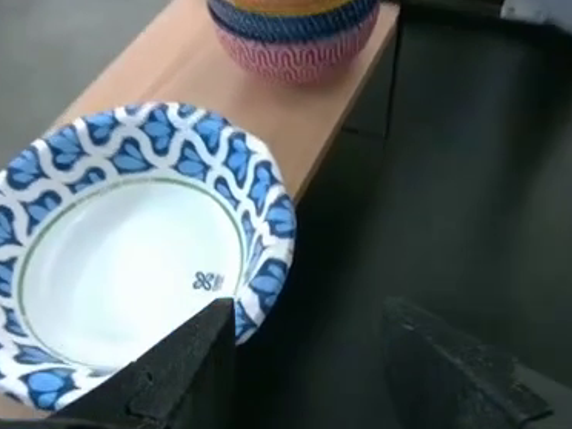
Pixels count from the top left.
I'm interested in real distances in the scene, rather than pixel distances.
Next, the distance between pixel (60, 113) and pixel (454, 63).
Around 1743 millimetres.
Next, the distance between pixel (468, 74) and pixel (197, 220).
Around 417 millimetres.
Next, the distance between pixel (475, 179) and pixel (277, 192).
Around 303 millimetres.
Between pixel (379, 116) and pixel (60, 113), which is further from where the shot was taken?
That would be pixel (60, 113).
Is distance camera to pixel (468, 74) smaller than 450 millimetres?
no
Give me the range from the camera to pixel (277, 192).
Maybe 260 millimetres.
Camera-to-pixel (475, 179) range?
Depth: 495 millimetres.
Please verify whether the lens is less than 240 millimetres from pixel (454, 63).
no
